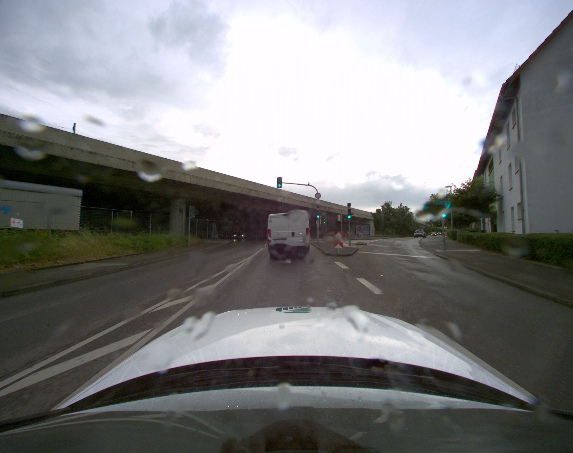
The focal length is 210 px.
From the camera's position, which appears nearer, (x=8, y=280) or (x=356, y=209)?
(x=8, y=280)

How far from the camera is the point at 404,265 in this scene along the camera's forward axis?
333 inches

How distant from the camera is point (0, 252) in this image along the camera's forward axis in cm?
680

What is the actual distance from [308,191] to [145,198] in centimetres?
1870

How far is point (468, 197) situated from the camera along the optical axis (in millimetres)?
17589

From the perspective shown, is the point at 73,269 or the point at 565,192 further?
the point at 565,192

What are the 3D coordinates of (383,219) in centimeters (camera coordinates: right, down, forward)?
(2673, -176, 6150)

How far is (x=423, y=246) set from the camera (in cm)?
1857

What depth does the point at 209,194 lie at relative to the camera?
80.4ft

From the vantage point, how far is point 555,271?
6.85 m

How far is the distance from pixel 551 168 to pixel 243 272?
15165mm

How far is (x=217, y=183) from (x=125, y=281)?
57.2ft

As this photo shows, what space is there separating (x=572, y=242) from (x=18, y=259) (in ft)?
59.6

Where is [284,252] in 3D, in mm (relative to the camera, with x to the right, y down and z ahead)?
(-259, 1243, 9944)

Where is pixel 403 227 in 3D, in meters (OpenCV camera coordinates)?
(37.51, 0.58, 71.45)

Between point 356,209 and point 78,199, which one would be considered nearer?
point 78,199

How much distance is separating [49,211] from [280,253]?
1255cm

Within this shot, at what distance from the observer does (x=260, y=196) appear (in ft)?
88.6

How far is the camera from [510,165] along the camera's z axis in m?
14.0

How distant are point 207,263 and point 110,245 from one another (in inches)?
221

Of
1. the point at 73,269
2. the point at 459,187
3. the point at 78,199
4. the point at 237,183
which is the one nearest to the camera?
the point at 73,269

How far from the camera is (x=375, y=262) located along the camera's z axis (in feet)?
29.9

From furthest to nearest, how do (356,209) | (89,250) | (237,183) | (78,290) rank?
(356,209)
(237,183)
(89,250)
(78,290)
